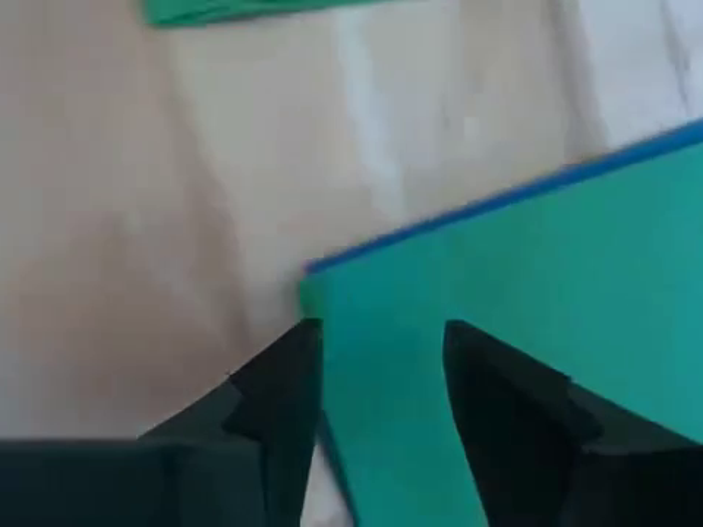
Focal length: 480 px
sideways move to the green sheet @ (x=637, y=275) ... right by 0.085 metres
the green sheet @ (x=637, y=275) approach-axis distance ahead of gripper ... 0.048 metres
